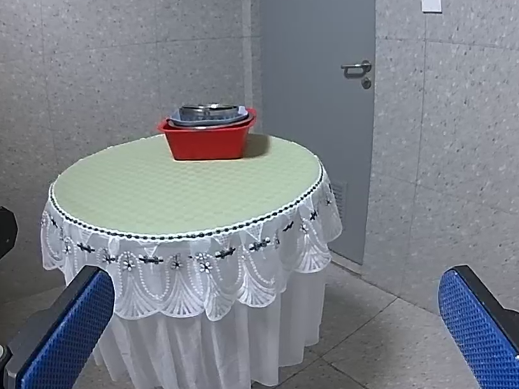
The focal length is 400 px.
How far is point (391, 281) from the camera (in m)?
1.775
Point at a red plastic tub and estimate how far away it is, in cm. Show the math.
Location: (188, 142)
Endpoints: (168, 143), (247, 132)
Size in the image = √((247 − 168)² + (143 − 132)²) = 80 px
Real size ≈ 18.1 cm
Distance from the camera = focal length × real size / size in the image = 400 × 18.1 / 80 = 90.5 cm
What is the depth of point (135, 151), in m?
0.972
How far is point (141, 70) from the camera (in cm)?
188.9
